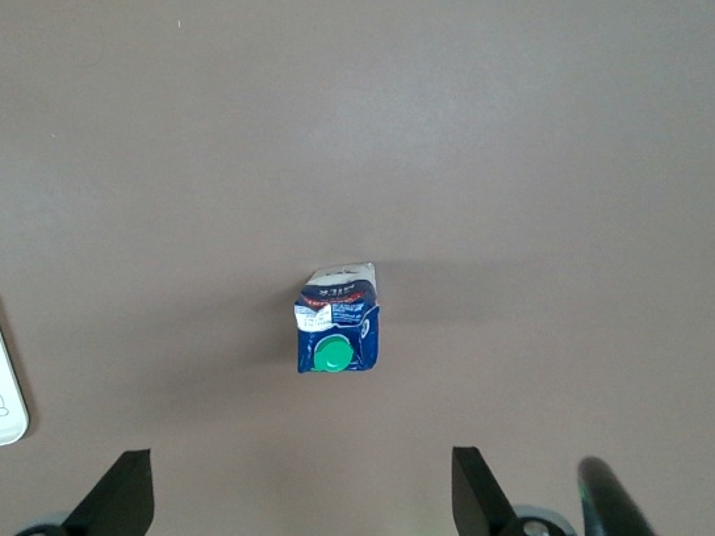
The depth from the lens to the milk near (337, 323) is 44 cm.
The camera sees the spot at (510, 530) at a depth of 11 cm.
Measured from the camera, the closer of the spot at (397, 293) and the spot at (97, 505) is the spot at (97, 505).
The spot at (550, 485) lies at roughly 69 cm from the camera.
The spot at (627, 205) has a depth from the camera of 62 cm.
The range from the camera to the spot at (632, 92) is 60 cm.
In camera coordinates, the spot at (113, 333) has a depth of 64 cm.
